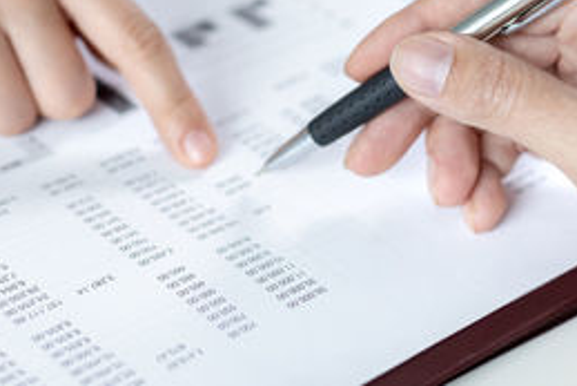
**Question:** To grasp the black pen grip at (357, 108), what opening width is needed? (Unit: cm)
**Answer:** 0.9cm.

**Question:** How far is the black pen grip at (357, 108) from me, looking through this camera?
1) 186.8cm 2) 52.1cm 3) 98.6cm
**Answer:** 2

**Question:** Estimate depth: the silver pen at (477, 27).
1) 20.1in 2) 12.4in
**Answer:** 1

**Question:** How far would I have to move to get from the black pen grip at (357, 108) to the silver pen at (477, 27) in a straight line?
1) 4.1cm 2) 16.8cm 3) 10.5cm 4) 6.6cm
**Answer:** 1

